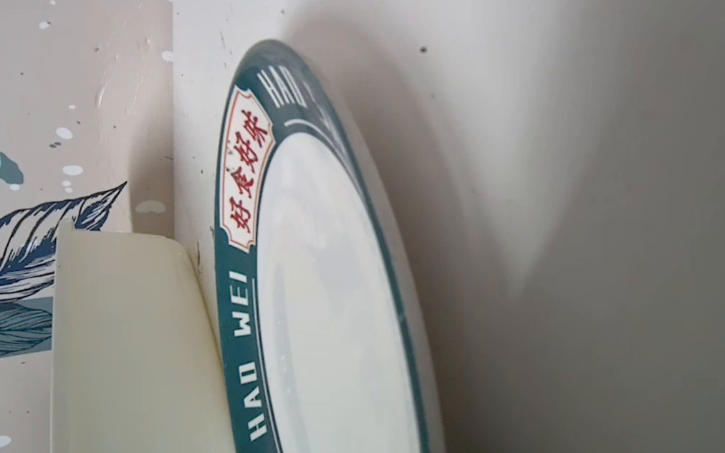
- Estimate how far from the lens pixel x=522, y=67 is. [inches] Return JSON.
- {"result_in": 2.9}
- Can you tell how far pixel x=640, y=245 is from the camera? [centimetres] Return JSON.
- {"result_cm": 5.8}
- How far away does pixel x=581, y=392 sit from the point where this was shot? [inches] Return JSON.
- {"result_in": 2.8}
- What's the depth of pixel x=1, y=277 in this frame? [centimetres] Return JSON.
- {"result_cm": 56.7}
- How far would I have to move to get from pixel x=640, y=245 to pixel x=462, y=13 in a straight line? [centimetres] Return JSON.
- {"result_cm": 5.1}
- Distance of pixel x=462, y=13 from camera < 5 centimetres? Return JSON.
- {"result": false}
